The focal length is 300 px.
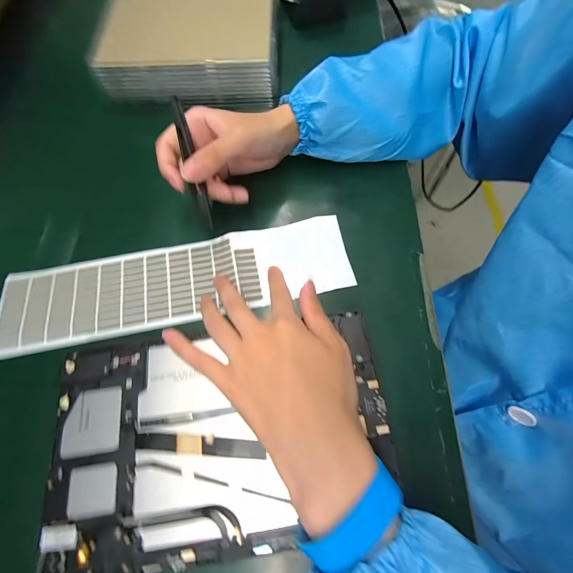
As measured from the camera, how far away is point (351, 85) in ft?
0.941

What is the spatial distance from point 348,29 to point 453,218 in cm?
86.3

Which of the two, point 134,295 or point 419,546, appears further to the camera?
point 134,295

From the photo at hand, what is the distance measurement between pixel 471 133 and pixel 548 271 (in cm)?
19.0

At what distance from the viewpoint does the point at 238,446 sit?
0.213 m

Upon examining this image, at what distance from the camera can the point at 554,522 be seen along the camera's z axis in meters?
0.222

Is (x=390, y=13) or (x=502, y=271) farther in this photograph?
(x=390, y=13)

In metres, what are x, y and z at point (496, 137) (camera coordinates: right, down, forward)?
(0.213, -0.150, 0.296)

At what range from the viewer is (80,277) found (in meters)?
0.295

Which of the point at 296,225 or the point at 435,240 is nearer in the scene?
the point at 296,225

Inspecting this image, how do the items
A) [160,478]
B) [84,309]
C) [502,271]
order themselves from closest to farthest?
[160,478]
[502,271]
[84,309]

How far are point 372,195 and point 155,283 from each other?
24.4 centimetres

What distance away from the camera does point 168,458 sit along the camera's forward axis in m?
0.211

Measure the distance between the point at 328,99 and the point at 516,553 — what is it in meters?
0.433

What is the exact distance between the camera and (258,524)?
0.642 feet

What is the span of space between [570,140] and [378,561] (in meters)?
0.284

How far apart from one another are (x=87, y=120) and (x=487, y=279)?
52.9 cm

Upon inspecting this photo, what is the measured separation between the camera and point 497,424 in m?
0.262

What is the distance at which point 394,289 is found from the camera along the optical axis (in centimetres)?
29.3

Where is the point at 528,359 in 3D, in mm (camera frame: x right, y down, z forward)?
(194, 59, 230)

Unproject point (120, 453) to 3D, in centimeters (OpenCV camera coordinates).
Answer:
(-11.9, 12.0, 21.4)

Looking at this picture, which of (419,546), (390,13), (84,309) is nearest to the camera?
(419,546)

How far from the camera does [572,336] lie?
0.203 meters
